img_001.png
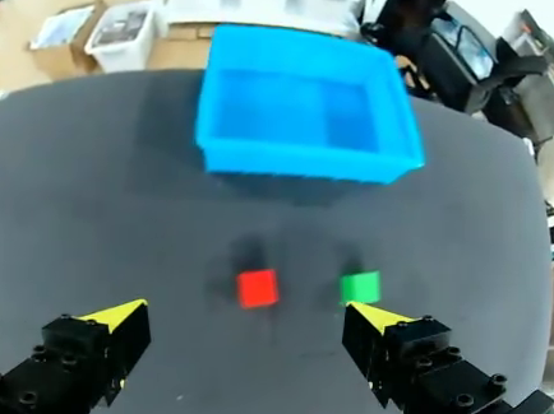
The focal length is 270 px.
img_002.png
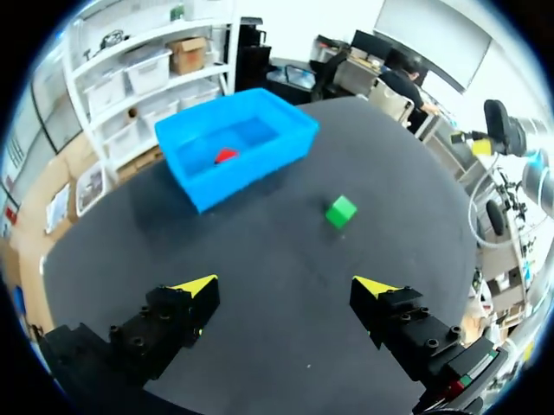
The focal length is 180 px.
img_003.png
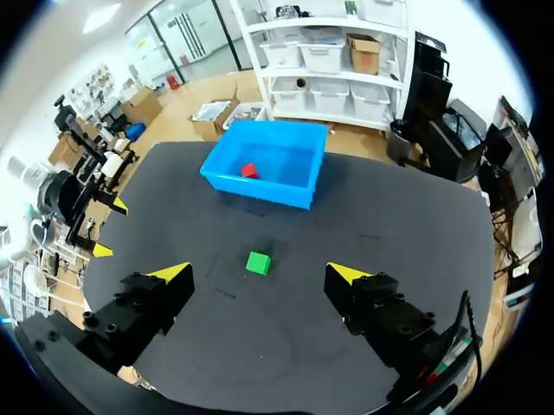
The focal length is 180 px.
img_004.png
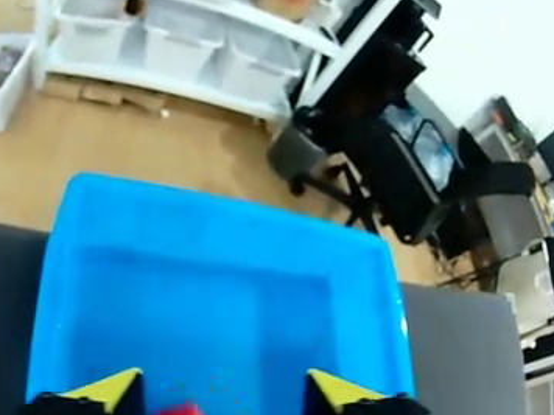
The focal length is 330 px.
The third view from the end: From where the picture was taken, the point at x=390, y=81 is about 1.093 m away.
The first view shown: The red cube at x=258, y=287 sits 0.233 m from the camera.
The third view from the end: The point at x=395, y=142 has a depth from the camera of 0.457 m.
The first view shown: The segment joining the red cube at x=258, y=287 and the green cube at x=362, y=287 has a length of 0.103 m.
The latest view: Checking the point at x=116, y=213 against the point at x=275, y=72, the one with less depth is the point at x=116, y=213.
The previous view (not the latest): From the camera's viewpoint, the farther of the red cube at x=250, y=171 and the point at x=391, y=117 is the point at x=391, y=117.
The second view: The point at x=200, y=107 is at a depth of 0.255 m.
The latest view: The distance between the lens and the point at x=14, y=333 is 0.142 m.
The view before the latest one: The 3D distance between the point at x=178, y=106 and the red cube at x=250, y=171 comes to 2.967 m.
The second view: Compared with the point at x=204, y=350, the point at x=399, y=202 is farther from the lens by 0.177 m.
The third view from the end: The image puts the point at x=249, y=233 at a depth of 0.234 m.
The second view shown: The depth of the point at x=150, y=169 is 0.255 m.
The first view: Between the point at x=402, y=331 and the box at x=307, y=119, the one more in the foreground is the point at x=402, y=331.
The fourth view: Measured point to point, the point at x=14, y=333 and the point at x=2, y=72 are 1.242 m apart.
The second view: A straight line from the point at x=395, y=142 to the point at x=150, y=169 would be 0.626 m long.
